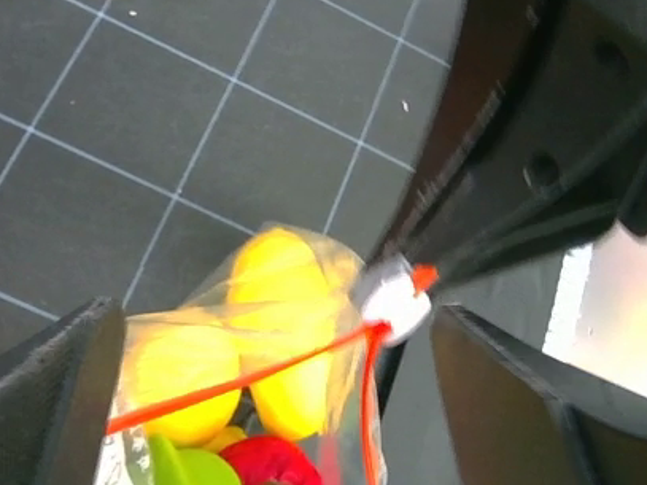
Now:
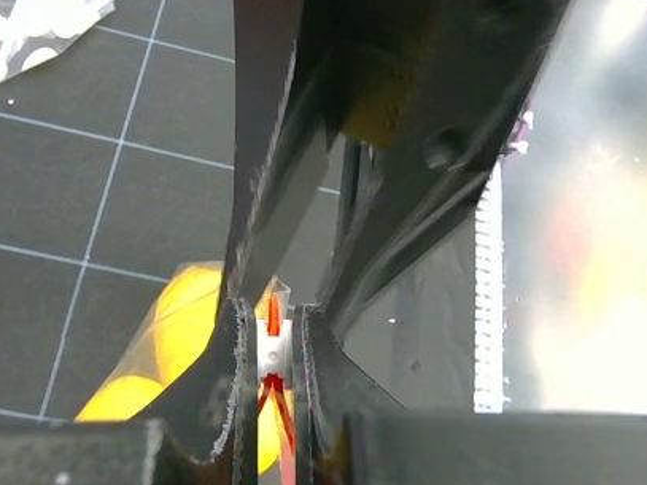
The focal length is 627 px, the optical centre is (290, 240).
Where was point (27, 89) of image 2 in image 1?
[151, 4]
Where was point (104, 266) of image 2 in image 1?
[193, 204]
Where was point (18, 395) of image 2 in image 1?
hidden
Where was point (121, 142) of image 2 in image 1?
[234, 80]
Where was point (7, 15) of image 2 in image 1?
out of view
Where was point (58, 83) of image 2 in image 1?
[183, 4]
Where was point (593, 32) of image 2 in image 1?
out of view
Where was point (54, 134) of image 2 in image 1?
[170, 57]
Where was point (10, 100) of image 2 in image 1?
[132, 12]
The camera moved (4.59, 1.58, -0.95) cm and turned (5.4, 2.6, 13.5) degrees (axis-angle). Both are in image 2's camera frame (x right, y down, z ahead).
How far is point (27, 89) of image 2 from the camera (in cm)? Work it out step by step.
Match in image 1: (151, 4)
Lens distortion: small
Without the rotation = (151, 4) rotated by (-5.4, -2.6, -13.5) degrees = (81, 107)
Parallax in x = 81 − 27 = 54 px
Pixels from centre = 81 − 290 = -209 px
Depth = (focal length × move right − pixels from centre × move ahead) ÷ parallax = (627 × 4.59 − (-209) × (-0.95)) ÷ 54 = (2877.93 − 198.55) ÷ 54 = 2679.38 ÷ 54 = 49.6 cm
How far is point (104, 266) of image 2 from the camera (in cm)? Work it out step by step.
Match in image 1: (193, 204)
Lens distortion: small
Without the rotation = (193, 204) rotated by (-5.4, -2.6, -13.5) degrees = (165, 290)
Parallax in x = 165 − 104 = 61 px
Pixels from centre = 165 − 290 = -125 px
Depth = (focal length × move right − pixels from centre × move ahead) ÷ parallax = (627 × 4.59 − (-125) × (-0.95)) ÷ 61 = (2877.93 − 118.75) ÷ 61 = 2759.18 ÷ 61 = 45.2 cm
